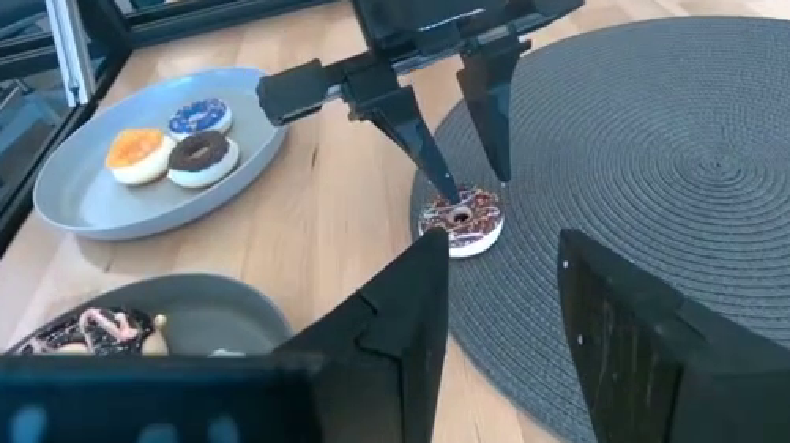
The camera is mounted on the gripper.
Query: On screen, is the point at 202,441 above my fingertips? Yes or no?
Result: no
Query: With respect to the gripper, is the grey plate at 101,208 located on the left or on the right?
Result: left
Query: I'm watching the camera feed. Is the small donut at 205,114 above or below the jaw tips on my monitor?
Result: above
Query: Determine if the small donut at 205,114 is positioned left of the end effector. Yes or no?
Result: yes
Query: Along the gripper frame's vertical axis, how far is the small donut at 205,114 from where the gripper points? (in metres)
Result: 0.041 m down
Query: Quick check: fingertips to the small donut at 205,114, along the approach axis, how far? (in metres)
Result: 0.301 m
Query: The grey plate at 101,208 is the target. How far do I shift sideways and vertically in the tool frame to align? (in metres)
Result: 0.271 m left, then 0.097 m down
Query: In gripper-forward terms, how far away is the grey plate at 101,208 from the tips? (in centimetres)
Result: 24.3 cm
